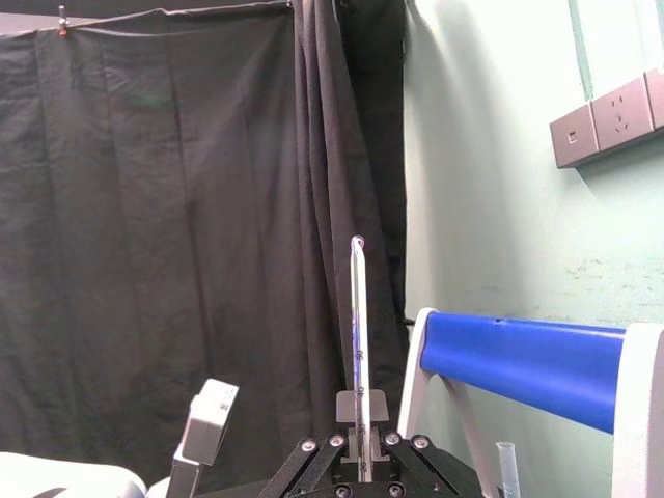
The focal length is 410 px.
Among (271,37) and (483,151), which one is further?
(271,37)

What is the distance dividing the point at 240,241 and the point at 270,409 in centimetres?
49.1

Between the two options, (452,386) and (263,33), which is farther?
(263,33)

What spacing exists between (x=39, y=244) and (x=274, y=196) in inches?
26.80

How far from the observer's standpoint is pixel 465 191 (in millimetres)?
1060

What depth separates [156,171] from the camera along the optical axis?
118.1cm

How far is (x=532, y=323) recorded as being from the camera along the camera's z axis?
13.93 inches

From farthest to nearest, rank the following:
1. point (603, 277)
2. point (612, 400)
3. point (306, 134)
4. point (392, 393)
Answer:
point (306, 134) → point (392, 393) → point (603, 277) → point (612, 400)

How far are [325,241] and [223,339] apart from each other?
17.27 inches

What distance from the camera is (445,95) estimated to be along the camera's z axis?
1104 mm

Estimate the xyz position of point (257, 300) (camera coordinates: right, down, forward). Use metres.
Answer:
(-0.227, 0.130, 1.188)

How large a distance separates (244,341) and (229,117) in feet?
2.161

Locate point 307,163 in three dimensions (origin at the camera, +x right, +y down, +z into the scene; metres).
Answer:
(-0.076, -0.248, 1.100)

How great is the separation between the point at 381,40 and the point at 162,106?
0.682 metres

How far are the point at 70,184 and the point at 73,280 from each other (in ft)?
0.914

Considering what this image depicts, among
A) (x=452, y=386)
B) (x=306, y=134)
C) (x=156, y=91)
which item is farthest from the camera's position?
(x=156, y=91)

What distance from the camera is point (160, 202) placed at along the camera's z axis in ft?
3.858

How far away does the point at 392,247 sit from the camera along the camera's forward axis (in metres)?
1.191

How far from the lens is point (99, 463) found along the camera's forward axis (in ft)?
3.704

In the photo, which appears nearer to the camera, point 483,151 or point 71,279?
point 483,151

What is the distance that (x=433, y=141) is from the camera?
118.7 cm

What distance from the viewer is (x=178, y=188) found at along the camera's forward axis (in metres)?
1.182

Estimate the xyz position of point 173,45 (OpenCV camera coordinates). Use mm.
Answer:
(-485, -630, 1212)
